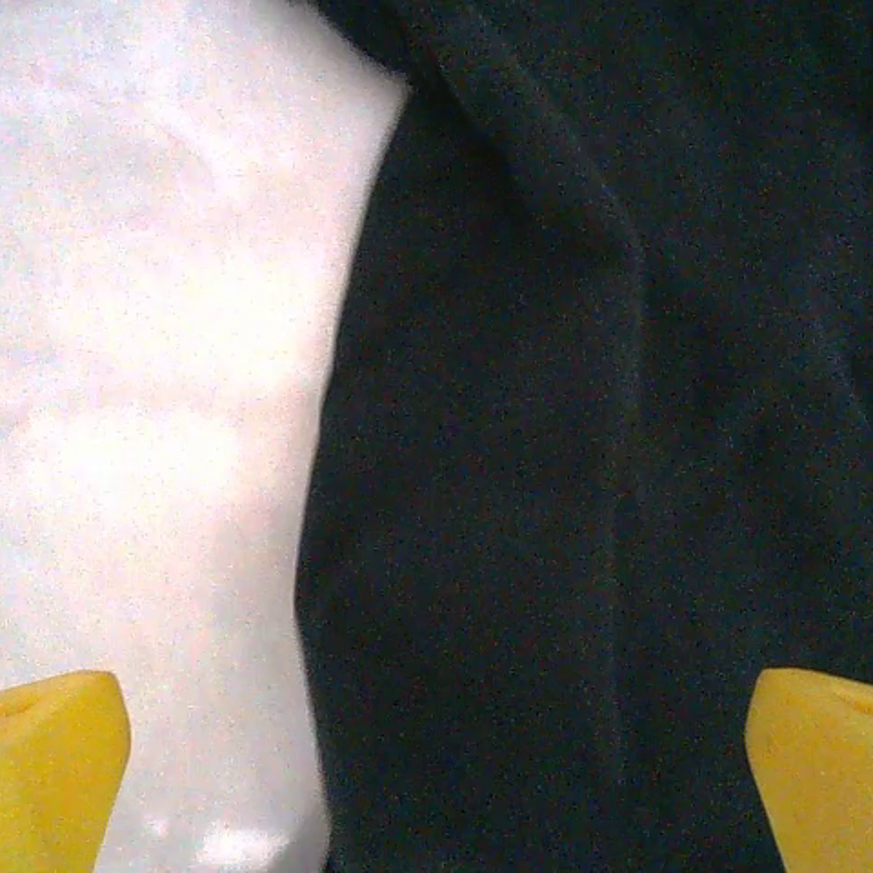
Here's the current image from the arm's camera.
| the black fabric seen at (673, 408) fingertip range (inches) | 5 |
